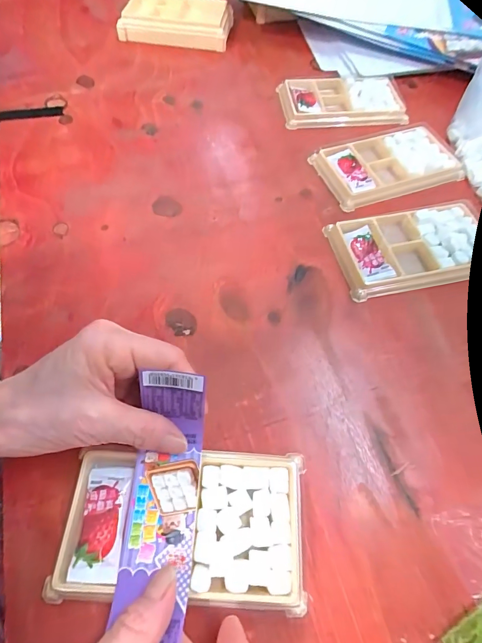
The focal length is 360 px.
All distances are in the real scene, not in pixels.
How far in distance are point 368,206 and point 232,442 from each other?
0.818ft

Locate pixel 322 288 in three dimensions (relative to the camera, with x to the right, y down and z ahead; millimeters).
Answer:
(67, -27, 293)

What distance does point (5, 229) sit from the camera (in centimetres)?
30.9

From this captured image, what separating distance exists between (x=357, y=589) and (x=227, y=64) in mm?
542

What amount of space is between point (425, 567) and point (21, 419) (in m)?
0.23

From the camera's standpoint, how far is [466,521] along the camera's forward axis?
0.21 m

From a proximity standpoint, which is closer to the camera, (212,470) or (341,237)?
(212,470)

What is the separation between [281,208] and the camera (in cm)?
33.7

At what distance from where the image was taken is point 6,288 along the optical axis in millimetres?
281

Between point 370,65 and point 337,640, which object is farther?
point 370,65

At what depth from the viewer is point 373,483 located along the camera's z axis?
0.731ft

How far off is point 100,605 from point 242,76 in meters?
0.53

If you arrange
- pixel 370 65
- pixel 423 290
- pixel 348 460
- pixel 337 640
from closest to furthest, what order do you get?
pixel 337 640
pixel 348 460
pixel 423 290
pixel 370 65

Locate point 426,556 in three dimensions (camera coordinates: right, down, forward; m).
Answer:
(0.106, 0.135, 0.205)

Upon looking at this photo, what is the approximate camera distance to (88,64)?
440 millimetres

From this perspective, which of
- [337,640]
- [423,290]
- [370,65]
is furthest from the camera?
[370,65]

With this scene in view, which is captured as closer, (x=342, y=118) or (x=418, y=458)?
(x=418, y=458)

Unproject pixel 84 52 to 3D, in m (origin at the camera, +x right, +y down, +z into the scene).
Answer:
(-0.200, -0.343, 0.454)

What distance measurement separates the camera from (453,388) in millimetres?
255

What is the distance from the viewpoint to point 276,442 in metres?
0.23

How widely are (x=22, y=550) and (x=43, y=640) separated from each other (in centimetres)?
4.4

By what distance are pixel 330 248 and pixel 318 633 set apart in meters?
0.26

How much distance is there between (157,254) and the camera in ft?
0.99
